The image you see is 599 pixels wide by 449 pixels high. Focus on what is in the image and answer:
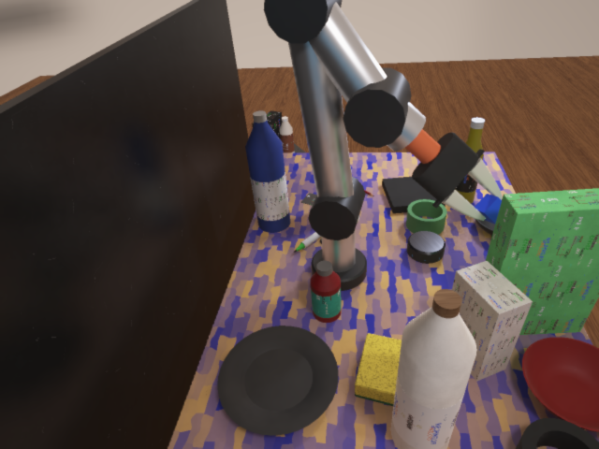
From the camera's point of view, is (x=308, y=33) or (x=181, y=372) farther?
(x=181, y=372)

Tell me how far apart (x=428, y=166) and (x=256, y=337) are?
1.478ft

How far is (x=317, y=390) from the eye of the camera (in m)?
0.709

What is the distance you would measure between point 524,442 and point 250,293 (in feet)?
1.855

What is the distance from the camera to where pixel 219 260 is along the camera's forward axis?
116.6cm

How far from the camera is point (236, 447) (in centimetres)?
65.3

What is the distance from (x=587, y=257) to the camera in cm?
65.9

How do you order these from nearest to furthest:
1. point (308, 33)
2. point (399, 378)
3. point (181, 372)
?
point (399, 378)
point (308, 33)
point (181, 372)

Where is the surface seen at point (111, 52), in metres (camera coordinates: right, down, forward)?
(-0.297, -0.272, 0.650)

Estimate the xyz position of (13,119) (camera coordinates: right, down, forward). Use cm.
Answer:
(-32.7, -12.1, 47.1)

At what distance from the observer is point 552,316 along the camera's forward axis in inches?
29.37

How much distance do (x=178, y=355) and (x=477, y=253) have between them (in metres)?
0.726

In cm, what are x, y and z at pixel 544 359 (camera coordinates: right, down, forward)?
(42.5, 23.5, 71.5)

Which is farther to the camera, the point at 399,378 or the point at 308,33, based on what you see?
the point at 308,33

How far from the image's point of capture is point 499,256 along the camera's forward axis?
67.6 centimetres

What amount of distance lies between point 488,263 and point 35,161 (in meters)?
0.680

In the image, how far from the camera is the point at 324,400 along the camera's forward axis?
27.15 inches

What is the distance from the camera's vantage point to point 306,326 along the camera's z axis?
0.831 m

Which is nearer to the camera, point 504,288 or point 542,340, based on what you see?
point 504,288

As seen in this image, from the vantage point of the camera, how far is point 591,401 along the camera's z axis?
0.665 meters

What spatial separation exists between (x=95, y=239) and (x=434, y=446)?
0.580 metres

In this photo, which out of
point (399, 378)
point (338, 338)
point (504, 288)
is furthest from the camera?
point (338, 338)
